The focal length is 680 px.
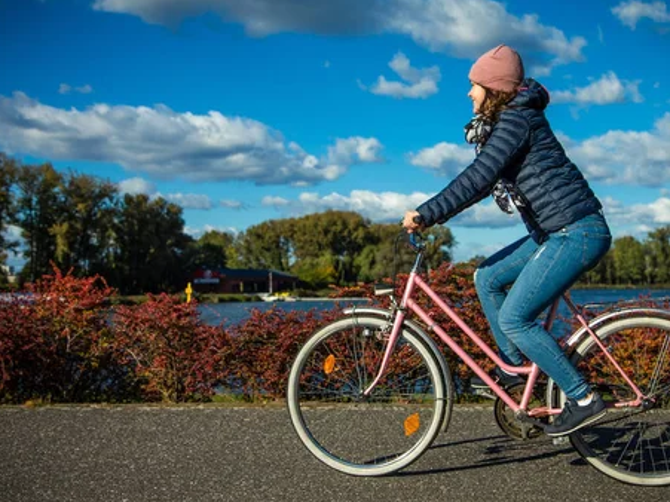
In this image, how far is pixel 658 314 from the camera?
3863 mm

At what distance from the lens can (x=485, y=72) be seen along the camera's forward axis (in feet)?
12.8

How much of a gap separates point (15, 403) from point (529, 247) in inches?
218

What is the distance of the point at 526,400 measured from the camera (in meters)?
4.04

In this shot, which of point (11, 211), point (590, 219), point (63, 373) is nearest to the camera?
point (590, 219)

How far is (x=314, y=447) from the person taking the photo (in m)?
4.23

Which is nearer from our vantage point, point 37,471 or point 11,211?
point 37,471

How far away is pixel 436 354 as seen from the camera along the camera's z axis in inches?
161

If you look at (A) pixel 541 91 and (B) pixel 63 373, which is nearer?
(A) pixel 541 91

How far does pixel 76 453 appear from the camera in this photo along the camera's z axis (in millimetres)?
4816

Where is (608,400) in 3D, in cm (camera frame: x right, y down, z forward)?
(162, 88, 392)

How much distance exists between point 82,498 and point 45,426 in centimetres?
207

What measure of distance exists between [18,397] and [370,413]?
3.88 metres

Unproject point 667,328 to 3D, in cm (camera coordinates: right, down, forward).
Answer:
(194, 46, 386)

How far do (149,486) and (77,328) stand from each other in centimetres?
383

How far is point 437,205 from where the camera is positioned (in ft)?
12.6

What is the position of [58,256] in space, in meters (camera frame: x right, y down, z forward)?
(-28.49, 0.56, 71.44)

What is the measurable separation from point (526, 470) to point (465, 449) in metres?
0.59

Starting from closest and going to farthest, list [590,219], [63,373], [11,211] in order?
[590,219]
[63,373]
[11,211]

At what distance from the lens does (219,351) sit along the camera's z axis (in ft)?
23.2

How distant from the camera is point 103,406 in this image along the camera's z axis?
258 inches

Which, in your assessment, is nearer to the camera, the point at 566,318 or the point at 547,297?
the point at 547,297

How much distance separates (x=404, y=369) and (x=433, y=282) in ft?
10.4
